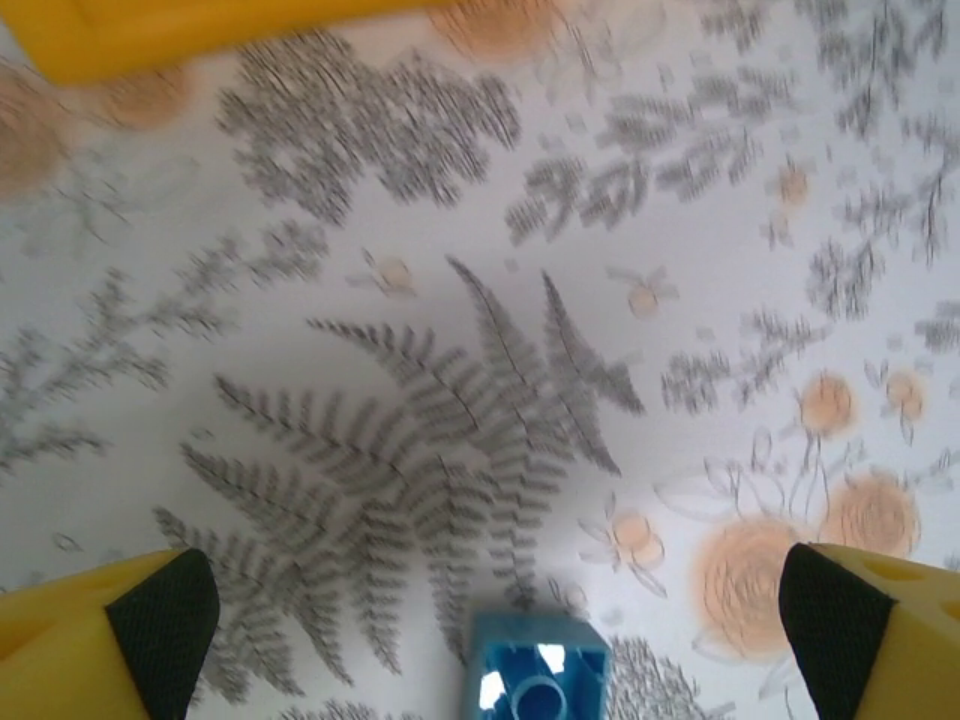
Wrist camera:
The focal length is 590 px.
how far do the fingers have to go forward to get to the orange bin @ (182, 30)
About 7.6 centimetres
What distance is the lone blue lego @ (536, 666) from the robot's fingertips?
About 6.1 centimetres
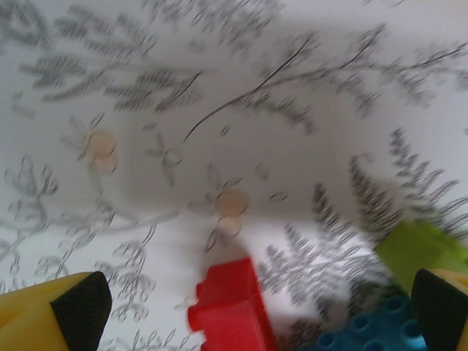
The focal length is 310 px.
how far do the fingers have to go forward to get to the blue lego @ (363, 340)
About 1.2 centimetres
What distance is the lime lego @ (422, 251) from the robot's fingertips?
About 6.1 centimetres
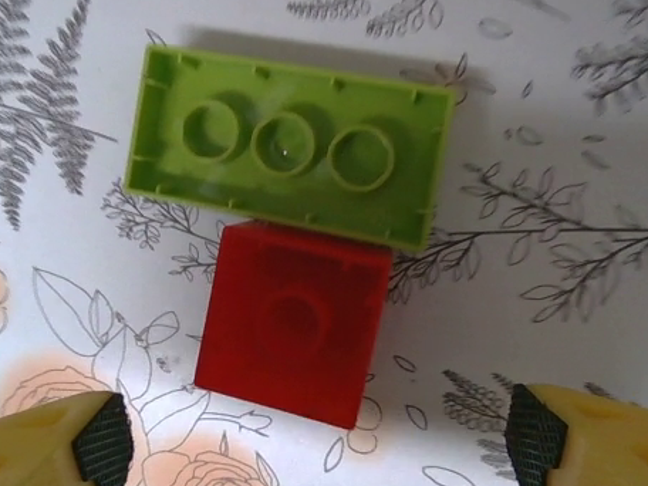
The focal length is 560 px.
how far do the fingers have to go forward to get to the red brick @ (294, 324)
About 1.5 centimetres
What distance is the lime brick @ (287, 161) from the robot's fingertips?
About 5.1 centimetres
